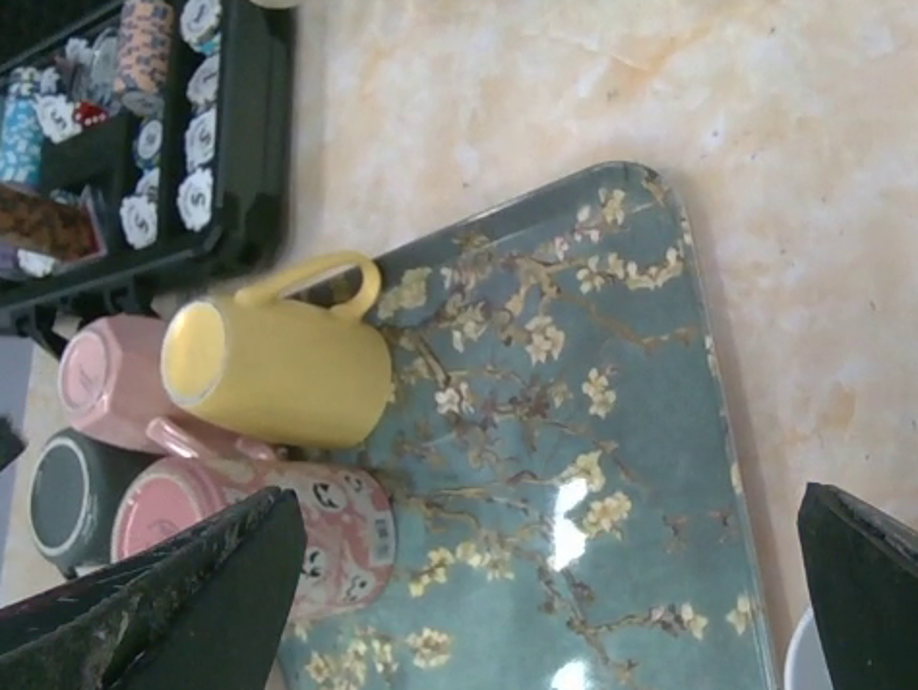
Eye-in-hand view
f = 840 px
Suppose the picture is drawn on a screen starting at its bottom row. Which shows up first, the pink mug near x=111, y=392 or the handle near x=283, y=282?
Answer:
the pink mug
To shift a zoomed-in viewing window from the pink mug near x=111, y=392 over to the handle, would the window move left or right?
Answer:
right
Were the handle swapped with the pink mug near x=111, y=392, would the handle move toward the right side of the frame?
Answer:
no
